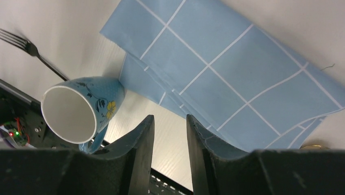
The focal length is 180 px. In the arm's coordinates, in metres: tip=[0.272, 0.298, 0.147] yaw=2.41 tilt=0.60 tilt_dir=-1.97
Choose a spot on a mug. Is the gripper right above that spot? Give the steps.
Mug: pixel (77, 109)
Spot straight below the gripper: (189, 83)
Offset right in the picture ≈ -0.163 m
Offset up in the picture ≈ -0.037 m
Picture right, in the arm's axes = (cos(yaw), sin(yaw)) = (cos(2.41), sin(2.41)) = (-0.744, 0.668)
Picture up, in the arm's axes = (-sin(yaw), cos(yaw)) = (-0.668, -0.744)
Move = offset right · picture right + offset up · picture up = -0.163 · (-0.744, 0.668) + (-0.037) · (-0.668, -0.744) = (0.146, -0.081) m
Goal = tip + move = (0.272, 0.298) + (0.146, -0.081) = (0.418, 0.217) m
Length of the move = √(0.146² + (-0.081)²) = 0.167 m
Lined up (within 0.02 m)? 0.167 ≥ 0.02, so no
